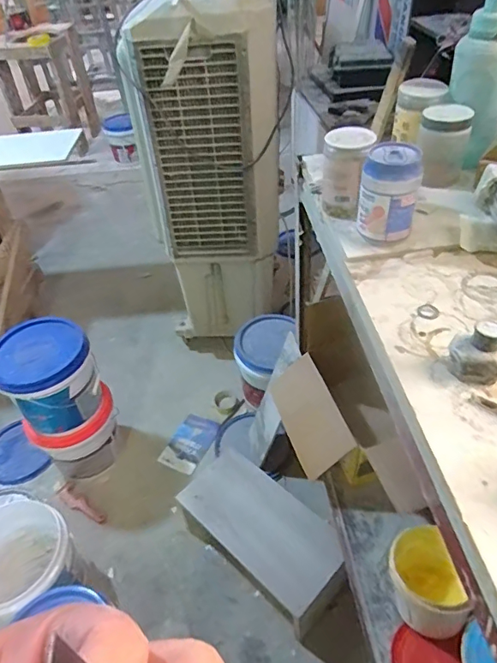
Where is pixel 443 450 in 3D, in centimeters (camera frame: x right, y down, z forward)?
(19.9, 12.1, 49.0)

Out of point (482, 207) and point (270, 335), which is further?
point (270, 335)

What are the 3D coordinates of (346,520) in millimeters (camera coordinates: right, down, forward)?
(227, 437, 1109)

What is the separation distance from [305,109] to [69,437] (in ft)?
6.384

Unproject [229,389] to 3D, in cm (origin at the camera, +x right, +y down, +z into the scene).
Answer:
(-7.6, 22.7, 188.4)

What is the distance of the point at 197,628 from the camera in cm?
125.9

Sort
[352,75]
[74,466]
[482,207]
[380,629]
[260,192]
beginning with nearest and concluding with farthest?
[482,207] → [380,629] → [260,192] → [74,466] → [352,75]

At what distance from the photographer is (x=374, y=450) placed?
1070mm

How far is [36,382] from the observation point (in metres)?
1.252

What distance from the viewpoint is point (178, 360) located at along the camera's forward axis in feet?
6.463

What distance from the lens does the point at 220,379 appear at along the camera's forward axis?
1906 mm

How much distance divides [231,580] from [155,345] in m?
0.979

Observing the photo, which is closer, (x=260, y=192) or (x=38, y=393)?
(x=38, y=393)

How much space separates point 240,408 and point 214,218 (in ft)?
2.264

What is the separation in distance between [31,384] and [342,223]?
0.906 meters

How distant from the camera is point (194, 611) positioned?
1299mm

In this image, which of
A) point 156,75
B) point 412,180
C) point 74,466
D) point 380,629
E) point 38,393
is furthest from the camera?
point 74,466

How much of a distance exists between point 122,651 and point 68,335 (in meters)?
1.294

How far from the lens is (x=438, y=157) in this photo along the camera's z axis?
32.09 inches

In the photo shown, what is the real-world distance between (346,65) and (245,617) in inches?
87.41

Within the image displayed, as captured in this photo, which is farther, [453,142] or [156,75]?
[156,75]

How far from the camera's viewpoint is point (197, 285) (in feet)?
5.564

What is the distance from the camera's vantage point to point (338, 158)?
0.730 metres
